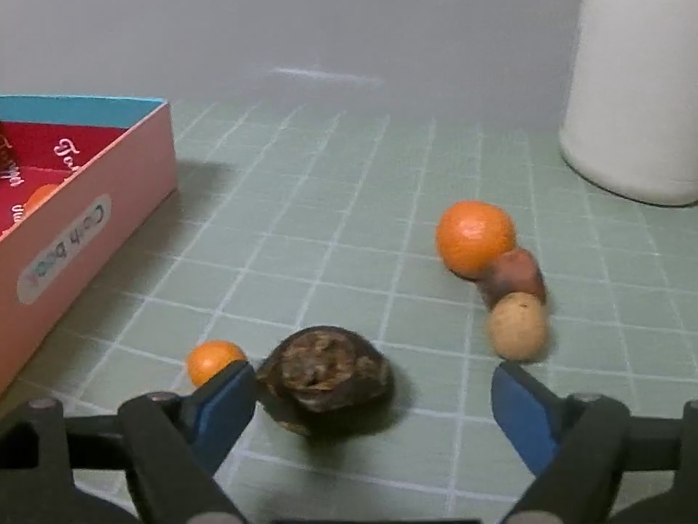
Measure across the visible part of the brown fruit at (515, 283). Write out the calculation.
Actual size ≈ 2.7 cm
Edge pixels: (484, 299), (540, 271)
Size in the image = √((540 − 484)² + (299 − 271)²) = 63 px
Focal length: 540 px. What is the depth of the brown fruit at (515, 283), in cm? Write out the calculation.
Distance = focal length × actual size / size in the image = 540 × 2.7 / 63 = 23.1 cm
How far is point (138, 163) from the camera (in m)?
0.269
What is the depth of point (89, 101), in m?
0.299
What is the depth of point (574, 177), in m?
0.366
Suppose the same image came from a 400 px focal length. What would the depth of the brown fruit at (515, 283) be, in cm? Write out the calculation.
Distance = focal length × actual size / size in the image = 400 × 2.7 / 63 = 17.1 cm
